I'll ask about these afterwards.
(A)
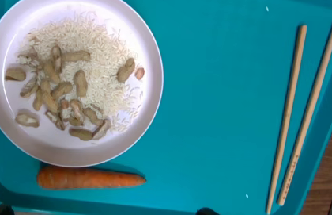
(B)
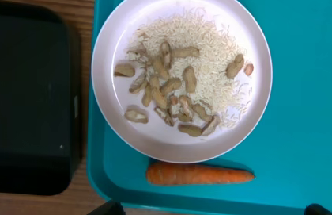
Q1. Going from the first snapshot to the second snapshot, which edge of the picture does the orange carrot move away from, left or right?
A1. left

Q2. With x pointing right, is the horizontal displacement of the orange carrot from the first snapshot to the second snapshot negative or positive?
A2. positive

